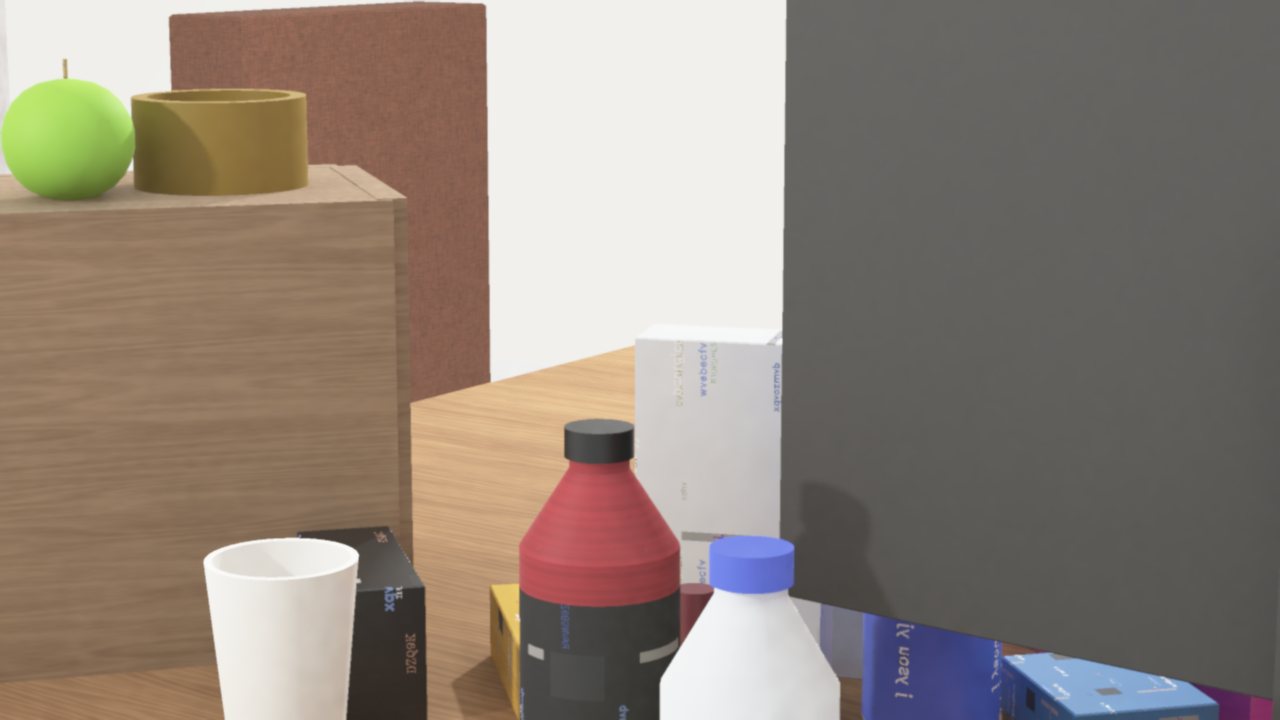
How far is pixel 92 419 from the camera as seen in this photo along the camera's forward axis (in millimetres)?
1209

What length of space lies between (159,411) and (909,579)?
402 mm

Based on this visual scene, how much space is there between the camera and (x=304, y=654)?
1039mm

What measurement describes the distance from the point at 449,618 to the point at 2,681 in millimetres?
245

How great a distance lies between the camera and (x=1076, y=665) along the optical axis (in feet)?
3.816

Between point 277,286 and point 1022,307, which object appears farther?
point 277,286

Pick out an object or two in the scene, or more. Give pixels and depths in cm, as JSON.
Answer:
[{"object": "bottle", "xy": [597, 588], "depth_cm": 99.9}]

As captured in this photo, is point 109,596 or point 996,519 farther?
point 109,596

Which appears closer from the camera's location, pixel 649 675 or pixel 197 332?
pixel 649 675

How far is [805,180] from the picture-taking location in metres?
1.057

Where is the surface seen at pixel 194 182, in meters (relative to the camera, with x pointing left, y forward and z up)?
(0.231, 1.247, 0.092)

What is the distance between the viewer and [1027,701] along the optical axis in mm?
1147

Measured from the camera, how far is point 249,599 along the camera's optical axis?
1030 mm

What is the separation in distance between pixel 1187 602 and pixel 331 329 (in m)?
0.475

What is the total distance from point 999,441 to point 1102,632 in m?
0.090

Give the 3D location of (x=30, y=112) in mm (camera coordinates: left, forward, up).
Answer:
(303, 1199, 123)

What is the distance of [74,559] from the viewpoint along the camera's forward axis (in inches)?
48.00

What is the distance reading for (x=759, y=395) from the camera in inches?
45.19
